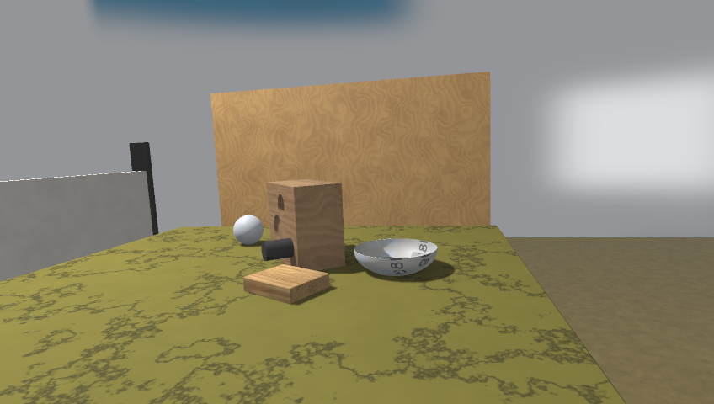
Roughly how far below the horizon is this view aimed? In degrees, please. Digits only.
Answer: 7
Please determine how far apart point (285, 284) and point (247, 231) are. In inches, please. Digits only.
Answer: 12.2
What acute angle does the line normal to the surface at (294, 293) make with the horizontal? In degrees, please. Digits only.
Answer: 0
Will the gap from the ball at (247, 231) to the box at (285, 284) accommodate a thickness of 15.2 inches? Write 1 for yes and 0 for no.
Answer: 0
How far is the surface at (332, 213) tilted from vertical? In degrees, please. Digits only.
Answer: 0
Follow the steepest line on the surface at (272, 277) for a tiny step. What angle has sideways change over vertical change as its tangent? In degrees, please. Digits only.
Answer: 90
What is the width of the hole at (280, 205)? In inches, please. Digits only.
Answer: 1.3
